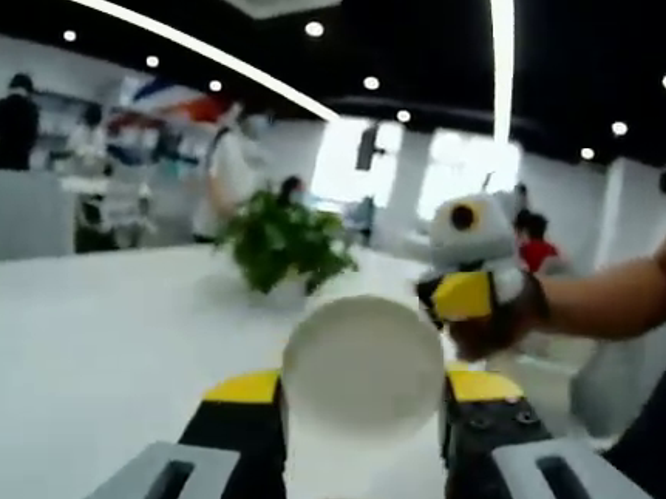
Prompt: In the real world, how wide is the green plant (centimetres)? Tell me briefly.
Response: The estimated width of the green plant is 29.0 centimetres.

